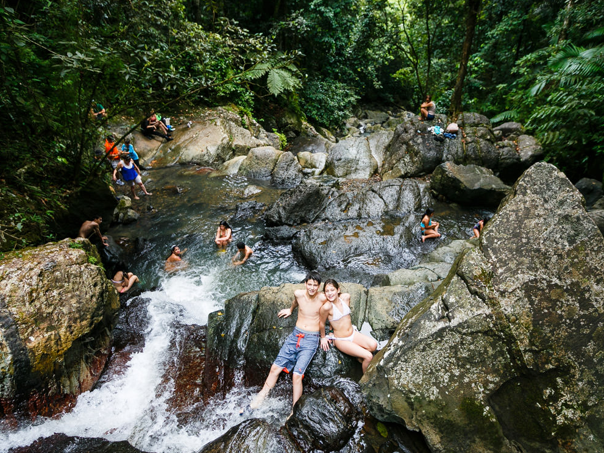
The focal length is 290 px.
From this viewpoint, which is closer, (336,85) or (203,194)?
(203,194)

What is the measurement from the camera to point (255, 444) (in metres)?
3.09

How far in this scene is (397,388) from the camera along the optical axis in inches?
112

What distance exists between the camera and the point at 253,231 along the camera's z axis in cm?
848

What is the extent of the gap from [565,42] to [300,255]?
39.0 ft

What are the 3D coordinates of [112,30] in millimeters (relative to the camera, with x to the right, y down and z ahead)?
(-3190, -3324, 5157)

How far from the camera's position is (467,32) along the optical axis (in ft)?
33.1

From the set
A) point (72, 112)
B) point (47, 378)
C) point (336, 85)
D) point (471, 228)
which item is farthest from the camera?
point (336, 85)

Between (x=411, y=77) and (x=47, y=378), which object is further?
(x=411, y=77)

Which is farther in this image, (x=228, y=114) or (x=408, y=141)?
(x=228, y=114)

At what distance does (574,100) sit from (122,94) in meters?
10.2

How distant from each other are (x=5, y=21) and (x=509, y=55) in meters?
19.0

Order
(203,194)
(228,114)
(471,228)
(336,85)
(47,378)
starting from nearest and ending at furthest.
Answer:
(47,378) → (471,228) → (203,194) → (228,114) → (336,85)

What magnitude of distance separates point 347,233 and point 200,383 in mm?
4783

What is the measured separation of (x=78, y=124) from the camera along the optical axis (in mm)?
5631

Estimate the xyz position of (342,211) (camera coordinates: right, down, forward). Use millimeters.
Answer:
(1259, -463, 8873)

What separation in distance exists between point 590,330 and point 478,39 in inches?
792

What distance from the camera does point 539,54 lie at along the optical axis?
10.8 meters

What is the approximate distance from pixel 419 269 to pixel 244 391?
149 inches

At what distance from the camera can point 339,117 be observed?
18.7m

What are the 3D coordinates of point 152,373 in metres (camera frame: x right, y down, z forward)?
(-2.14, 2.12, 4.33)

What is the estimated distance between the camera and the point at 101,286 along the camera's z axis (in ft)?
14.4

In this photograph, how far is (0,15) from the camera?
158 inches
